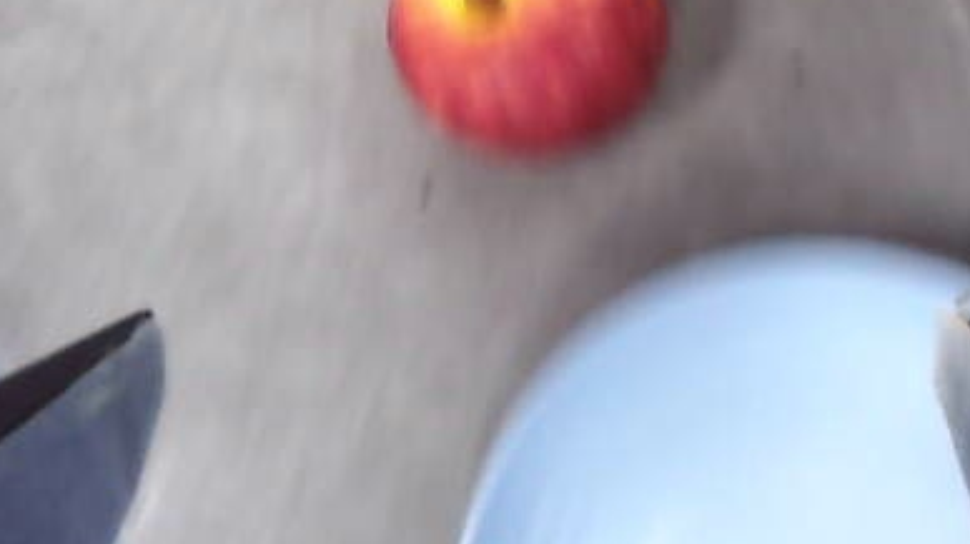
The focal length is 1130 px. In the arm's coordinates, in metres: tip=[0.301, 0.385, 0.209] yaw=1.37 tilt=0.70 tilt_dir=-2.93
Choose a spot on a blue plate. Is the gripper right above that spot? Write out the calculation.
Blue plate: at (798, 482)
Going straight down, the gripper lands at: (785, 392)
Error right in the picture ≈ 0.002 m
Error up in the picture ≈ -0.023 m
Picture right, in the arm's axes = (cos(yaw), sin(yaw)) = (cos(1.37), sin(1.37)) = (0.199, 0.980)
Picture up, in the arm's axes = (-sin(yaw), cos(yaw)) = (-0.980, 0.199)
Move = error right × picture right + error up × picture up = 0.002 × (0.199, 0.980) + (-0.023) × (-0.980, 0.199) = (0.023, -0.003) m
New position = tip + move = (0.301, 0.385) + (0.023, -0.003) = (0.324, 0.382) m
Distance to move = √(0.023² + (-0.003)²) = 0.023 m
Lined up (within 0.02 m)? 0.023 ≥ 0.02, so no
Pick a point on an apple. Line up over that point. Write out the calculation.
Apple: at (527, 13)
Going straight down, the gripper lands at: (785, 392)
Error right in the picture ≈ -0.052 m
Error up in the picture ≈ 0.091 m
Picture right, in the arm's axes = (cos(yaw), sin(yaw)) = (cos(1.37), sin(1.37)) = (0.199, 0.980)
Picture up, in the arm's axes = (-sin(yaw), cos(yaw)) = (-0.980, 0.199)
Move = error right × picture right + error up × picture up = -0.052 × (0.199, 0.980) + 0.091 × (-0.980, 0.199) = (-0.100, -0.033) m
New position = tip + move = (0.301, 0.385) + (-0.100, -0.033) = (0.201, 0.352) m
Distance to move = √((-0.100)² + (-0.033)²) = 0.105 m
Lined up to begin with (within 0.02 m)? 0.105 ≥ 0.02, so no
